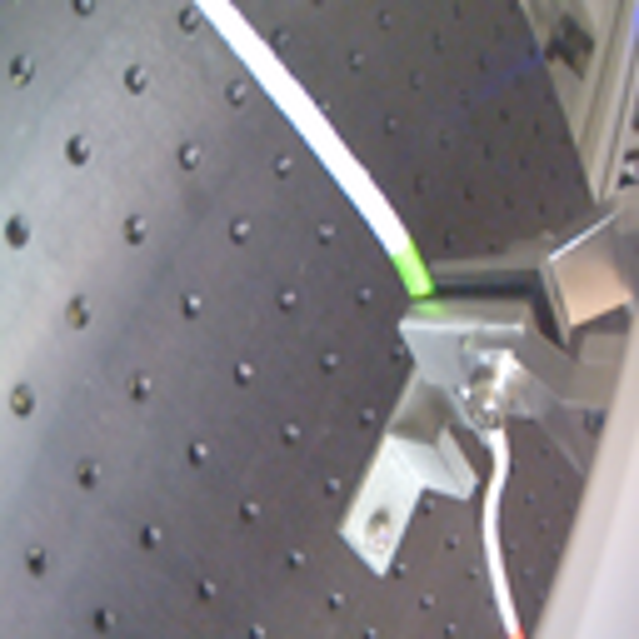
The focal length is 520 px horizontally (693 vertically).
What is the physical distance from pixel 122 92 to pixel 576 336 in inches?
11.19

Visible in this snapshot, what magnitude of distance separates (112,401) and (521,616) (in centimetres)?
25.0

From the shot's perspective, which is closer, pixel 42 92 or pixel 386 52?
pixel 42 92

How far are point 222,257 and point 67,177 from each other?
0.05 m

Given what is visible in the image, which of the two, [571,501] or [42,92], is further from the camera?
[571,501]

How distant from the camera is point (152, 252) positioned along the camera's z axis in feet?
0.49

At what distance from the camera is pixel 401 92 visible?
212 mm

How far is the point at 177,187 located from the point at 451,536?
0.17 m

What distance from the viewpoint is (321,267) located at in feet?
0.62

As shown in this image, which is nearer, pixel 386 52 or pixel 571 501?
pixel 386 52

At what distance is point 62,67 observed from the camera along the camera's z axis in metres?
0.13

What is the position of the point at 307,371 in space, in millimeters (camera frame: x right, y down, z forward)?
(-3, 14, 184)

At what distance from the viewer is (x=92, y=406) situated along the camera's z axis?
140 millimetres

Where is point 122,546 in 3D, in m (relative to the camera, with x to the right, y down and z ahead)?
(-0.058, 0.051, 0.144)

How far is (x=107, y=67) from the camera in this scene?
0.463 ft

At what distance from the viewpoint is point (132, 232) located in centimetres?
15.1

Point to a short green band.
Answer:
(416,257)

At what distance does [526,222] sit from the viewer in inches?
10.64
